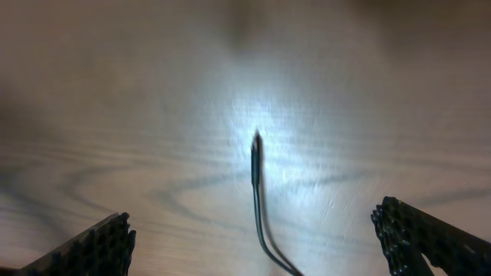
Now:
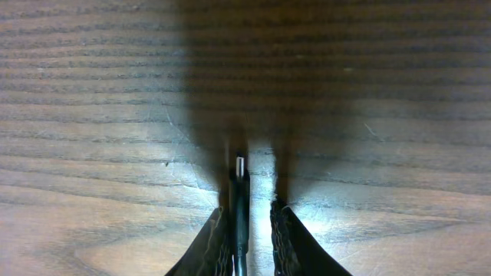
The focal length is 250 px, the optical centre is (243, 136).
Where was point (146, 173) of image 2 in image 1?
[218, 148]
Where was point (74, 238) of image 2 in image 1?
[173, 184]
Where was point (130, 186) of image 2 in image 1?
[209, 154]
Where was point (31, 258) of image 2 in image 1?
[145, 197]
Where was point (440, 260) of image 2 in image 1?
[360, 197]
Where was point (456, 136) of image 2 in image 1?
[353, 133]
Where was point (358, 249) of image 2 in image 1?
[319, 190]
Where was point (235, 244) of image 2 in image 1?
[258, 185]
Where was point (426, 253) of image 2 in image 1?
[352, 192]
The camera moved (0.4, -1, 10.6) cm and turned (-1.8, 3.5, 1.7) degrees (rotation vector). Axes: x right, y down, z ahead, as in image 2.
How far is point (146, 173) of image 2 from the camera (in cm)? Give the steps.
Same point in image 1: (218, 148)
Lens distortion: small
Without the rotation = (218, 148) rotated by (1.8, -3.5, -1.7) degrees = (203, 141)
Disparity in x = 203 − 146 = 57 px
Pixels from centre = 203 − 243 = -40 px
Depth = (focal length × move right − pixels from centre × move ahead) / disparity = (250 × 0.4 − (-40) × 10.6) / 57 = (100 − (-424)) / 57 = 524 / 57 = 9.2 cm
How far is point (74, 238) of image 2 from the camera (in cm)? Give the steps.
Same point in image 1: (173, 184)
Lens distortion: small
Without the rotation = (173, 184) rotated by (1.8, -3.5, -1.7) degrees = (158, 179)
Disparity in x = 158 − 74 = 84 px
Pixels from centre = 158 − 243 = -85 px
Depth = (focal length × move right − pixels from centre × move ahead) / disparity = (250 × 0.4 − (-85) × 10.6) / 84 = (100 − (-901)) / 84 = 1001 / 84 = 11.9 cm
